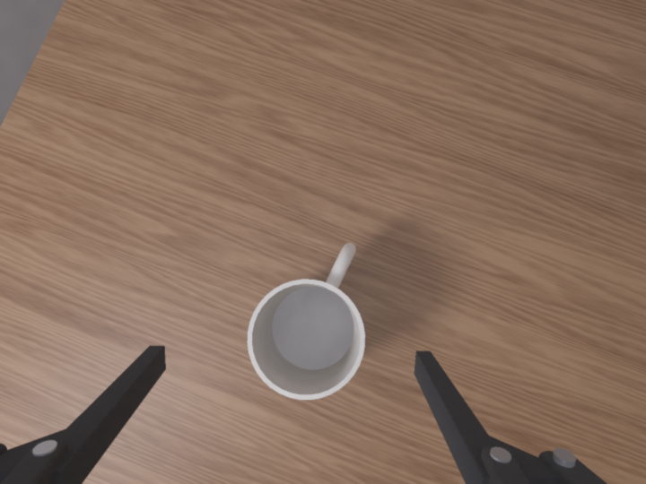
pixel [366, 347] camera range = 343 millimetres
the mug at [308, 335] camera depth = 342 millimetres
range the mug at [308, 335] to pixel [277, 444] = 95 millimetres
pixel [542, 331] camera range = 341 millimetres
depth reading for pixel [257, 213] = 362 millimetres
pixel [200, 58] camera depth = 384 millimetres
